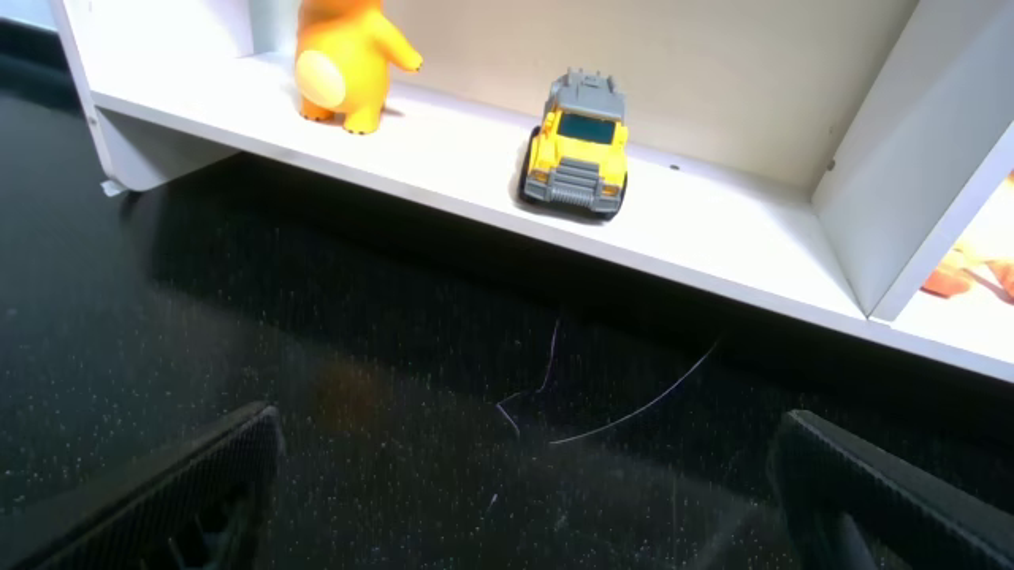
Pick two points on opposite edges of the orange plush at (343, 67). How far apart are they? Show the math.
Real span ≈ 8.6 cm
Opposite edges: (295, 67), (420, 67)
Span in the image = 420 − 295 = 125 px
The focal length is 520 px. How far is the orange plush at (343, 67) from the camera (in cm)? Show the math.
Depth = focal length × real span / span in the image = 520 × 8.6 / 125 = 35.8 cm
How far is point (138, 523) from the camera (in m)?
0.06
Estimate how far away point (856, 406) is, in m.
0.35
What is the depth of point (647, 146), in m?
0.45
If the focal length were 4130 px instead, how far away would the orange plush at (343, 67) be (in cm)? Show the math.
Depth = focal length × real span / span in the image = 4130 × 8.6 / 125 = 284.1 cm
